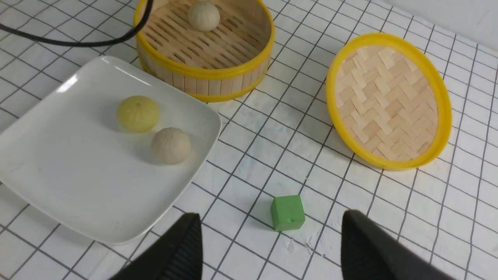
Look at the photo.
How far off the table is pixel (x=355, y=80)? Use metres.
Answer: It's 0.051 m up.
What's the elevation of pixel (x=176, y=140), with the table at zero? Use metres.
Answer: It's 0.042 m up.
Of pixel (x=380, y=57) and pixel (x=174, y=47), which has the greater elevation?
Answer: It's pixel (x=380, y=57).
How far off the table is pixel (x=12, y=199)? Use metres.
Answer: Its height is 0.000 m.
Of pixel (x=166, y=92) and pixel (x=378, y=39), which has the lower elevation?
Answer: Pixel (x=166, y=92) is lower.
